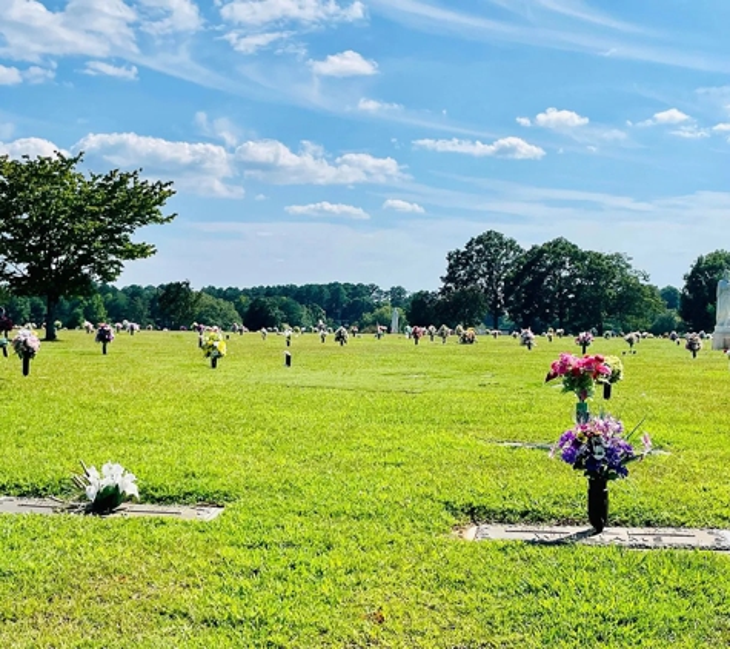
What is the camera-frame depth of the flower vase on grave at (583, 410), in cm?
849.2
